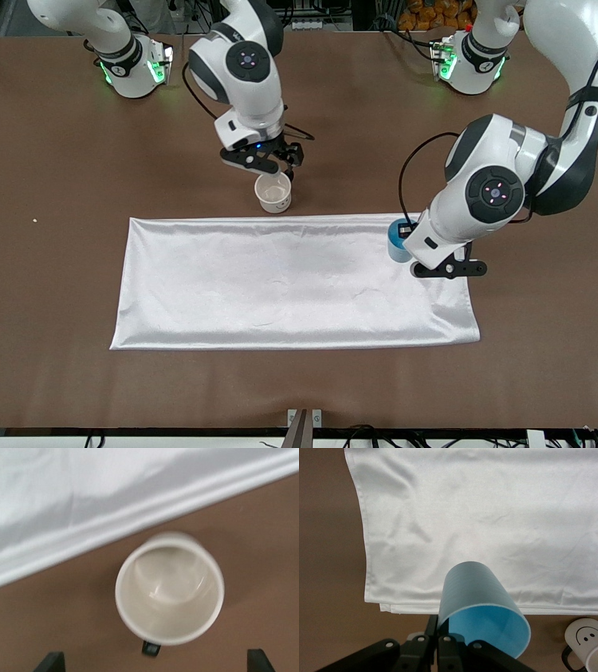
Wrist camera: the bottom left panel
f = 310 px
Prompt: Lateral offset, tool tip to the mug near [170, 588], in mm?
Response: 4 millimetres to the right.

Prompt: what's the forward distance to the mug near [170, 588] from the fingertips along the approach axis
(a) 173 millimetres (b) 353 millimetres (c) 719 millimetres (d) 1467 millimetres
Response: a

